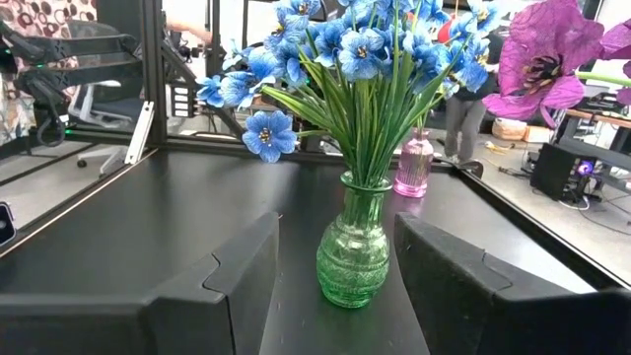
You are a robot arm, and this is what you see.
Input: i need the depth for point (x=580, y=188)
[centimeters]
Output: 301.5
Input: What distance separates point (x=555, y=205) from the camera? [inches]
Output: 116.2
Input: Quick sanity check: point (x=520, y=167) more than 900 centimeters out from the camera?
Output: no
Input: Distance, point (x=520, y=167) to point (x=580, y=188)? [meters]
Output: 0.950
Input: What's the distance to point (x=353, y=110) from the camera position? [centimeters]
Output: 25.9
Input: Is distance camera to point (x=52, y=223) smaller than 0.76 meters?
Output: yes
